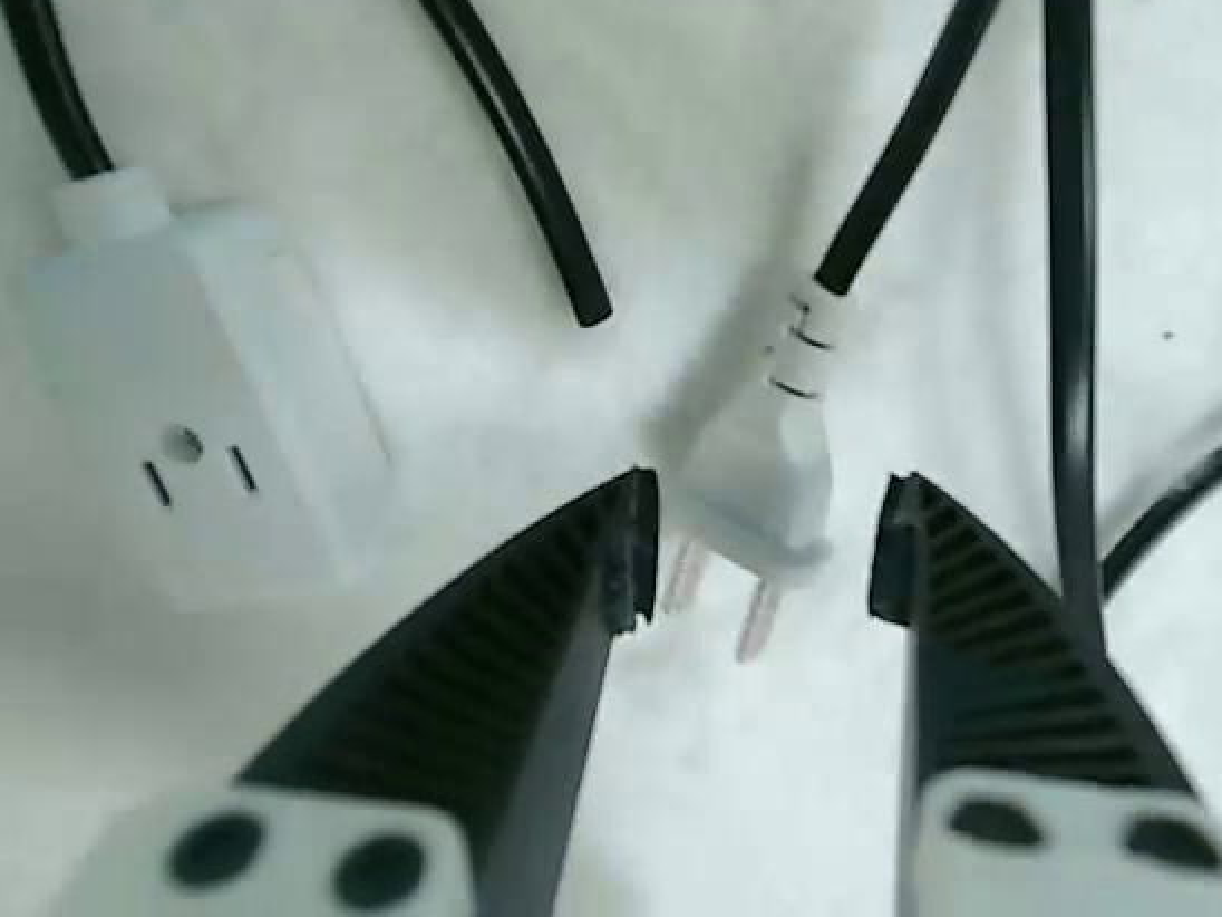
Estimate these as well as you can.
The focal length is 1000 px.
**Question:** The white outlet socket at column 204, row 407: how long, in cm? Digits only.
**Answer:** 5.6

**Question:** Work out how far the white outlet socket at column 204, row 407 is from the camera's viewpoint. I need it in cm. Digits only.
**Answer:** 12.0

